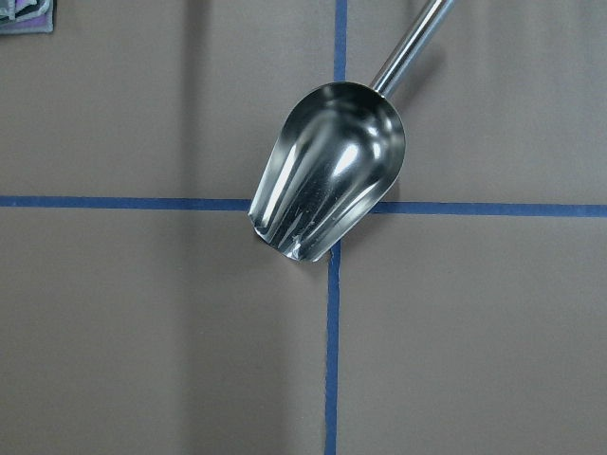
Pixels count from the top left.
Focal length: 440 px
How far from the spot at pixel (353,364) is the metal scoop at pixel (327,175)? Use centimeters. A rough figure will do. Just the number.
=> 16
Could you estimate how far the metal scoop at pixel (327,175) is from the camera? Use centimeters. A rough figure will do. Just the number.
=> 35
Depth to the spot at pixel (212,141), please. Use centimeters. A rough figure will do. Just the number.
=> 38
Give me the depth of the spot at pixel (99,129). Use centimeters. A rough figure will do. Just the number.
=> 39
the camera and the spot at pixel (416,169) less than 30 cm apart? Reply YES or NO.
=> NO
